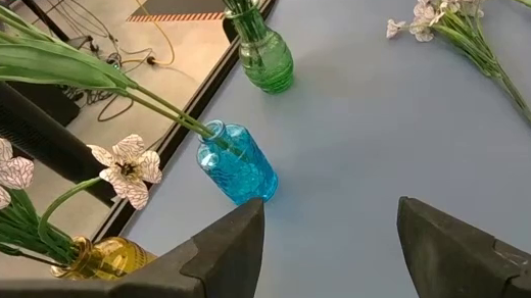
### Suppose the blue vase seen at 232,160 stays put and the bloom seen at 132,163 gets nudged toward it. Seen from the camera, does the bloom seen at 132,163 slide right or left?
right

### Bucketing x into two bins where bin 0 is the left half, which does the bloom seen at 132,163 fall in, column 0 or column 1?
column 0

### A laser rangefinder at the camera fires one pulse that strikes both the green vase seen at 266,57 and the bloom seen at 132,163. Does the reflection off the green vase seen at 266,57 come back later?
yes

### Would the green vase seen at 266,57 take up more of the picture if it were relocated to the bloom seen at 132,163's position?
yes

